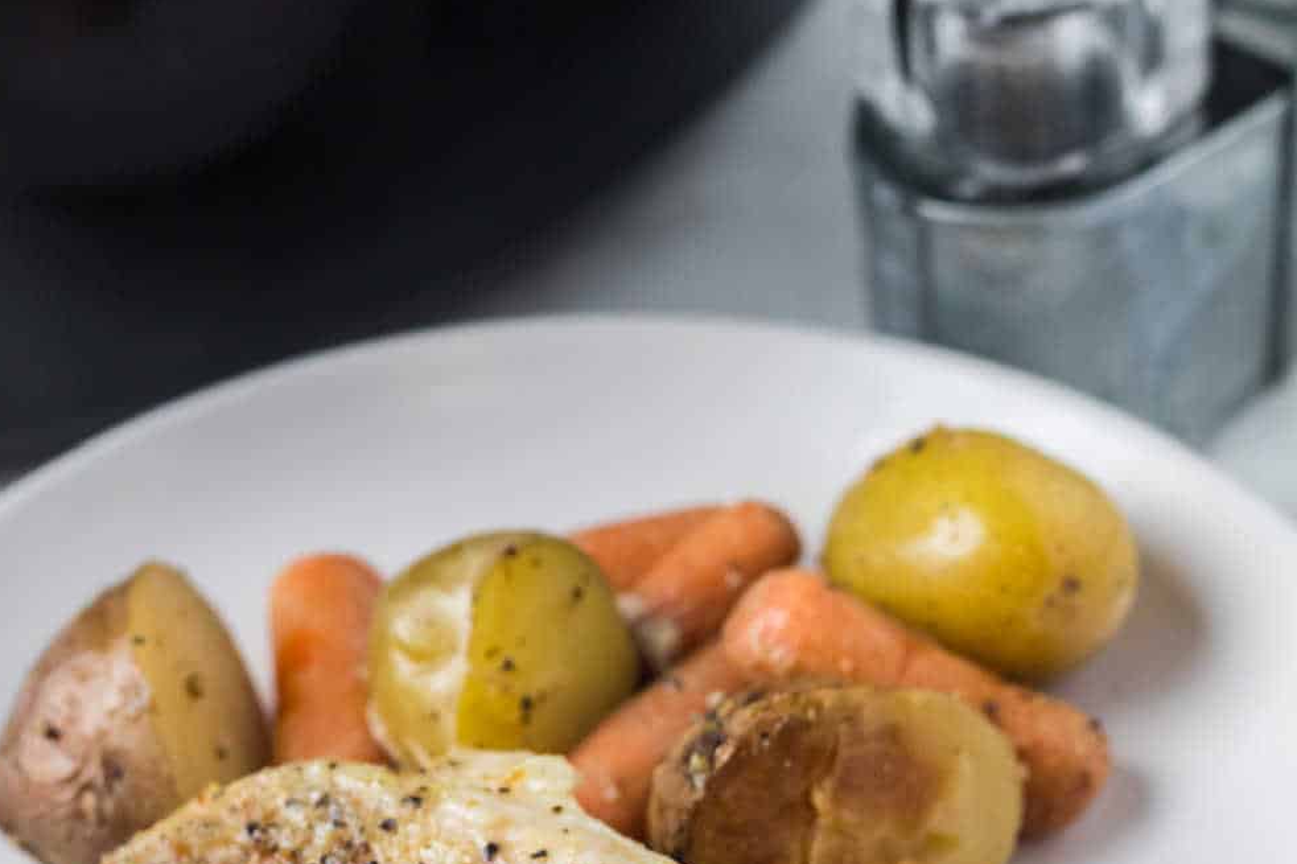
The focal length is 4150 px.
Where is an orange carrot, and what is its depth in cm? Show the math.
Pixel: (913, 659)
Edge pixels: (746, 597), (1107, 774)
Apparent span = √((1107 - 746)² + (774 - 597)²) = 402 px
Actual span ≈ 5.4 cm
Depth = focal length × actual span / apparent span = 4150 × 5.4 / 402 = 55.7 cm
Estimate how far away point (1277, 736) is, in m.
0.551
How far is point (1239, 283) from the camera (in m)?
0.640
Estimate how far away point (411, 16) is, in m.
0.610
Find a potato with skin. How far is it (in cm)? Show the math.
Pixel: (844, 811)
Edge pixels: (649, 798), (1020, 822)
Apparent span = √((1020 - 649)² + (822 - 798)²) = 372 px
Actual span ≈ 4.7 cm
Depth = focal length × actual span / apparent span = 4150 × 4.7 / 372 = 52.4 cm
